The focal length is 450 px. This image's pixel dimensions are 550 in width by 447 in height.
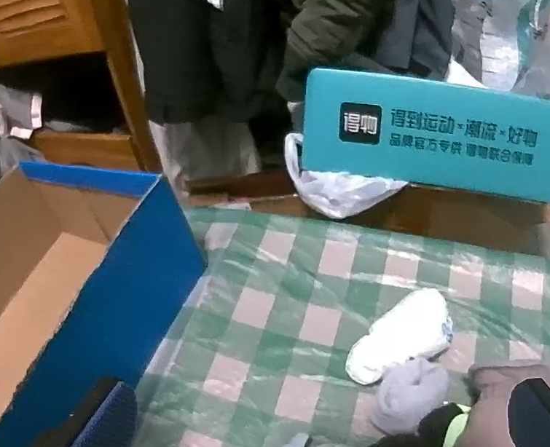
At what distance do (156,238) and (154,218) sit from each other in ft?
0.054

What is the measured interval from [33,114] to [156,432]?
979mm

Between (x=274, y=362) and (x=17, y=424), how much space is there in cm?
20.5

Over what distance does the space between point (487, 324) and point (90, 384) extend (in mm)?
320

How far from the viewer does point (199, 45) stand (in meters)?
0.628

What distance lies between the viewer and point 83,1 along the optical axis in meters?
0.702

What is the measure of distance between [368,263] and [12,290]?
1.274 feet

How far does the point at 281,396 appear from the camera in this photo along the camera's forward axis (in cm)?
33.1

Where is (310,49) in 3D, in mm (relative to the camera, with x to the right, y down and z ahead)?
(39, -210, 513)

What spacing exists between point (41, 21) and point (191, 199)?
508mm

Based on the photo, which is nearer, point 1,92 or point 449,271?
point 449,271

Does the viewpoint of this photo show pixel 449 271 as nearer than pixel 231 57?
Yes

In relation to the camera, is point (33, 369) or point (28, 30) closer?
point (33, 369)

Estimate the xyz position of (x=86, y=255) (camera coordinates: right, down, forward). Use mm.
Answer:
(-211, 32, 469)

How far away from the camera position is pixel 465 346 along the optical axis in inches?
13.36

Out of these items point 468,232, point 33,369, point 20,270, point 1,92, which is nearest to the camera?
point 33,369

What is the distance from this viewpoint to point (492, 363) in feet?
1.065

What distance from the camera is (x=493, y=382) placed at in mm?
265

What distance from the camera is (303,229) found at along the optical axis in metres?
0.433

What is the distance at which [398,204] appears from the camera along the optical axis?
0.593 m

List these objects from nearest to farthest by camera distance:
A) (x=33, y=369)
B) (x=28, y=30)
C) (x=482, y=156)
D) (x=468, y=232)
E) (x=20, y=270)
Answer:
(x=33, y=369)
(x=20, y=270)
(x=482, y=156)
(x=468, y=232)
(x=28, y=30)

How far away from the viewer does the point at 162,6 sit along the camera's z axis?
1.922 ft

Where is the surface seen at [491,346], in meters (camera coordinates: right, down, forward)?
(0.180, 0.102, 0.334)
